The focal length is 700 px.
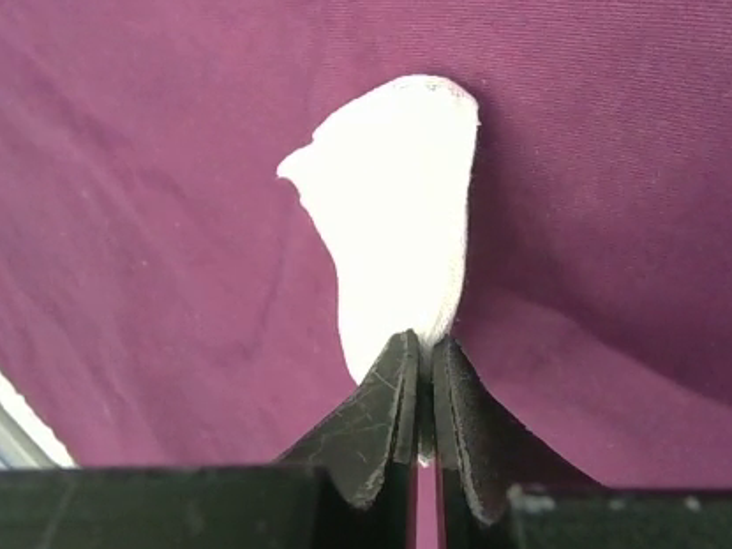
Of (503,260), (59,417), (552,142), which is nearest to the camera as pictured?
(552,142)

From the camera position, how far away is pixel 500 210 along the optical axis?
0.155 m

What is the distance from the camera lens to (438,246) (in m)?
0.143

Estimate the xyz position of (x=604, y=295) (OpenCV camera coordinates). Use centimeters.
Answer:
(5.1, 0.5, 14.5)

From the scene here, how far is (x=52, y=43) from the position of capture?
0.886ft

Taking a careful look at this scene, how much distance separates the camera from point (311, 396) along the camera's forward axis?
24.6 centimetres

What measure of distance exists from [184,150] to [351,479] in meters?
0.184

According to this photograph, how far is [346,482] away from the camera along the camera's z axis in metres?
0.073

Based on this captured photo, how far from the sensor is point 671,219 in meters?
0.127

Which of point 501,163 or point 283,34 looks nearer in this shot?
point 501,163

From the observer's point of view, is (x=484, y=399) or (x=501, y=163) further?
(x=501, y=163)

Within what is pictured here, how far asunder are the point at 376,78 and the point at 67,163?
19.1 cm

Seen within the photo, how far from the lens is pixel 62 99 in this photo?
285 millimetres

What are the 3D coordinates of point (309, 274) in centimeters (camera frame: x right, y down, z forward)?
(-1.7, 0.0, 21.6)

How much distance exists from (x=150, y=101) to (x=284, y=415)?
122mm

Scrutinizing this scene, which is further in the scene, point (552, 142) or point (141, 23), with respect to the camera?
point (141, 23)

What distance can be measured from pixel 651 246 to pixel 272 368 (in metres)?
0.160

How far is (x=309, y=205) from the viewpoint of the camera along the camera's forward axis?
18.6 cm

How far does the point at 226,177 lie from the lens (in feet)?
0.741

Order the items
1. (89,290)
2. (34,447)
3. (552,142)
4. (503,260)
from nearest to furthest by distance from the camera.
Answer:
1. (552,142)
2. (503,260)
3. (89,290)
4. (34,447)

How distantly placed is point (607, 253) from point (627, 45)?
0.042m

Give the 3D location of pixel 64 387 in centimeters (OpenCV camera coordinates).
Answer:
(-18.6, 7.0, 45.0)

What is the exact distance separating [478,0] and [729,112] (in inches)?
2.12
